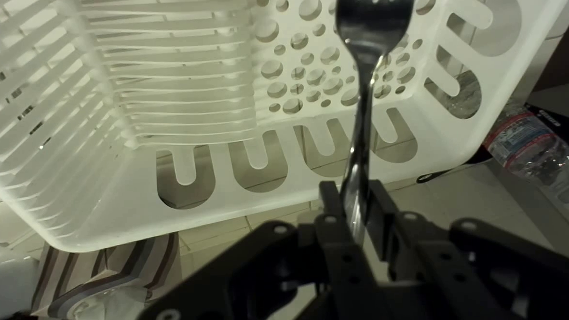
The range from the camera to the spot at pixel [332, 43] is 37.4 centimeters.
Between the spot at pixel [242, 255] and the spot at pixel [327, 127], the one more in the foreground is the spot at pixel [242, 255].
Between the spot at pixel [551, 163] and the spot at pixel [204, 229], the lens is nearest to the spot at pixel [551, 163].
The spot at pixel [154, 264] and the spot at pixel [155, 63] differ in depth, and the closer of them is the spot at pixel [155, 63].
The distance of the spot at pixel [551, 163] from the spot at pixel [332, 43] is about 28.2 centimeters.
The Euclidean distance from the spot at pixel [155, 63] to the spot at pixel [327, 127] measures 20.9 centimeters.
